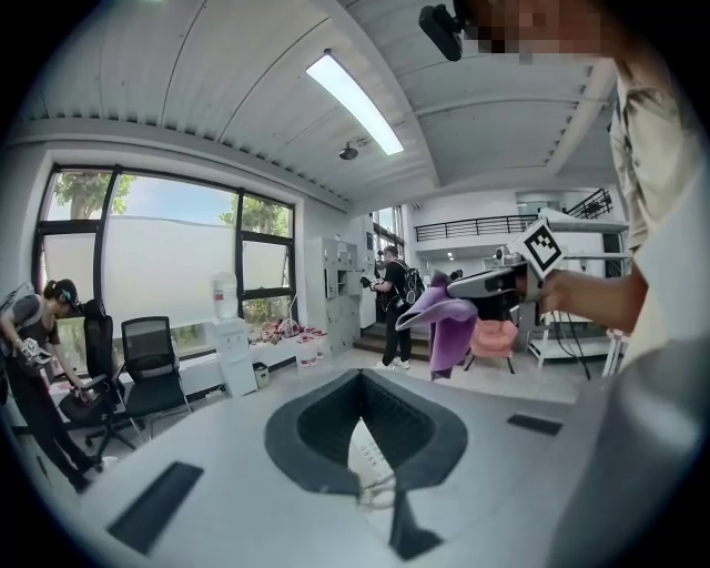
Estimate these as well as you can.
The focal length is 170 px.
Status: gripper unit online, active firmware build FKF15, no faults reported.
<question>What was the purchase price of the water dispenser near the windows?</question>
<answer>The price of the water dispenser cannot be determined from the photo.</answer>
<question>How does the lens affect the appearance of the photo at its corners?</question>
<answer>The wide-angle lens leaves the corners of the photo dark and curves the surrounding scene.</answer>
<question>Would you say the cloth @ (447, 323) lies more than 0.33m from where the camera is? Yes or no?</question>
<answer>No.</answer>
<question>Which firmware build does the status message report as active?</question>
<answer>FKF15</answer>
<question>How far back from the lens is the spot at pixel (389, 185)?</question>
<answer>Estimated at 2.84m.</answer>
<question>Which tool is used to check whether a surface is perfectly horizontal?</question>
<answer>A spirit level</answer>
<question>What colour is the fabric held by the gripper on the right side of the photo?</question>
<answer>The fabric held by the gripper is purple.</answer>
